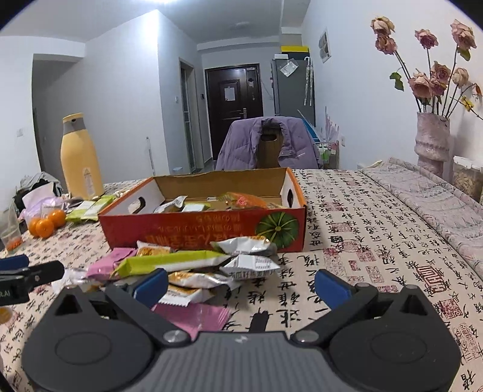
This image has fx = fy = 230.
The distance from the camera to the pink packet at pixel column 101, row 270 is 24.6 centimetres.
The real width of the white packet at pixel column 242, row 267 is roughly 2.6 centimetres.
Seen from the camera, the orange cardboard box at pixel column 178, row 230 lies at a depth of 31.0 centimetres.
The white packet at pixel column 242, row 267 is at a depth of 22.4 centimetres.
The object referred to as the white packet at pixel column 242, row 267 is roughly 6.1 centimetres long.
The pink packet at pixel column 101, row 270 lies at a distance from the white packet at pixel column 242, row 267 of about 18.6 centimetres.
